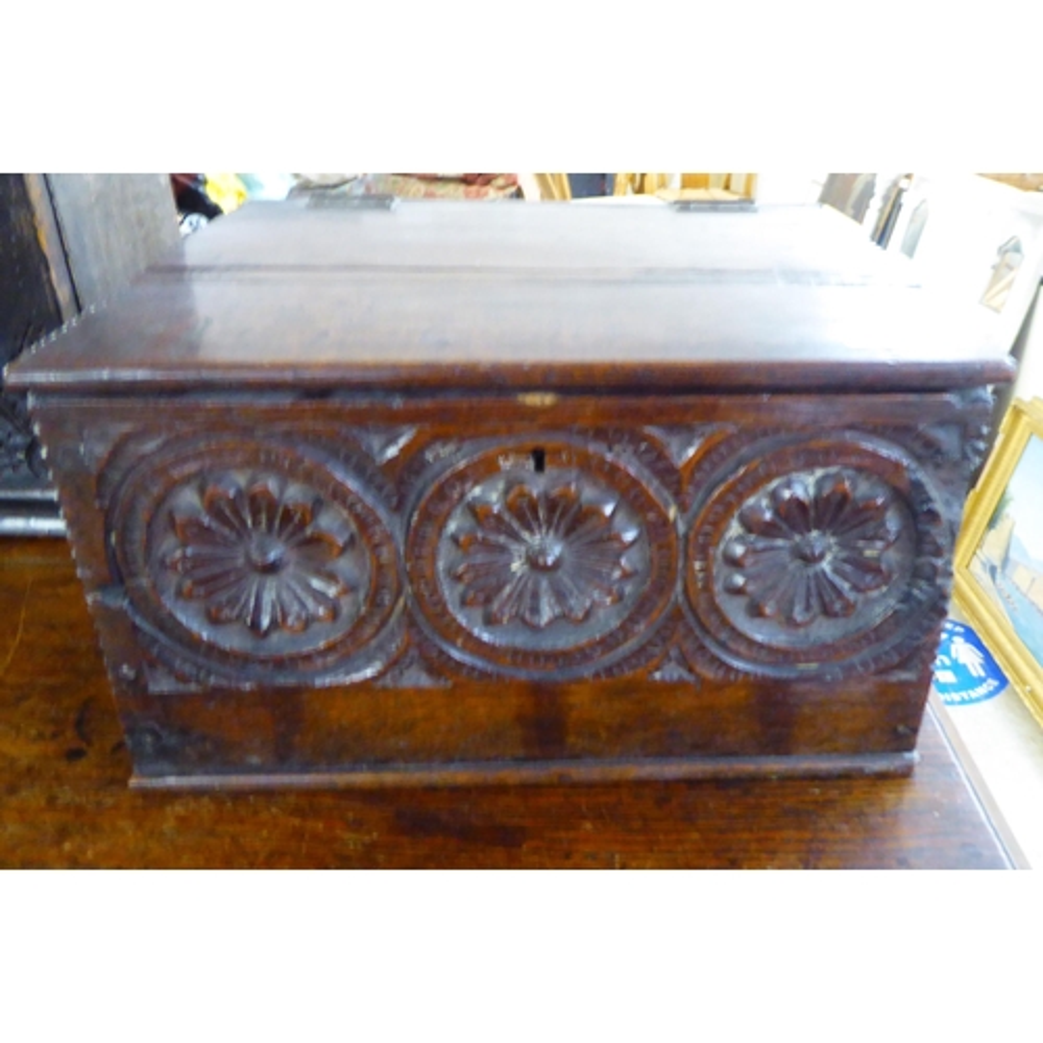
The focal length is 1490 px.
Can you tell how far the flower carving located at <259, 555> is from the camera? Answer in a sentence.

It's 0.889 metres away.

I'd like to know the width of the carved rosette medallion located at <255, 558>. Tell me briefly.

0.177 metres wide.

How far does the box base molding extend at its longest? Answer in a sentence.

It's 0.512 metres long.

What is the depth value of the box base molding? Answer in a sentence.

That's 0.975 metres.

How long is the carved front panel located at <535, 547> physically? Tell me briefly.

About 0.505 metres, I think.

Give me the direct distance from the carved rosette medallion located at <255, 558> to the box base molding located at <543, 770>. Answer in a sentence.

I get 0.239 metres.

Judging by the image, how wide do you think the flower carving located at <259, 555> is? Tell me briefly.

Approximately 0.112 metres.

